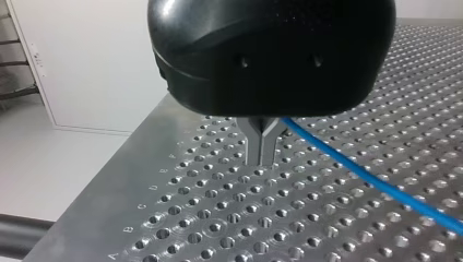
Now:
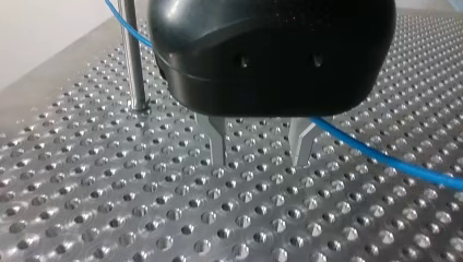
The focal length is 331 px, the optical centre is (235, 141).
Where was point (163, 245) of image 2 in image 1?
out of view
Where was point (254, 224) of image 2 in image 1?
[447, 249]
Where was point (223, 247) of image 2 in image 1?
out of view
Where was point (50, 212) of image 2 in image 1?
[247, 230]
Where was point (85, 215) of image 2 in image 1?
[280, 234]
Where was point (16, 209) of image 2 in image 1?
[216, 226]
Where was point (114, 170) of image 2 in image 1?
[284, 191]
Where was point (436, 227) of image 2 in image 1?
out of view
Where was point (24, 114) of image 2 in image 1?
[180, 136]
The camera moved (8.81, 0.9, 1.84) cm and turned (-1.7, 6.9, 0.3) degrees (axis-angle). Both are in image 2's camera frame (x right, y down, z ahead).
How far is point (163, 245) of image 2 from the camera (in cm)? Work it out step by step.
In image 1: out of view, so can't triangulate
Depth by eye ~ 17.5 cm
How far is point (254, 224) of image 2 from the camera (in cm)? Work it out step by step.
In image 1: (447, 249)
Lens distortion: small
Without the rotation = (447, 249) rotated by (1.7, -6.9, -0.3) degrees = (394, 231)
Parallax in x = 394 - 254 = 140 px
Pixels from centre = 394 - 235 = 159 px
Depth = (focal length * move right - pixels from centre * move ahead) / parallax = (331 * 8.81 - 159 * 1.84) / 140 = (2916.11 - 292.56) / 140 = 2623.55 / 140 = 18.7 cm
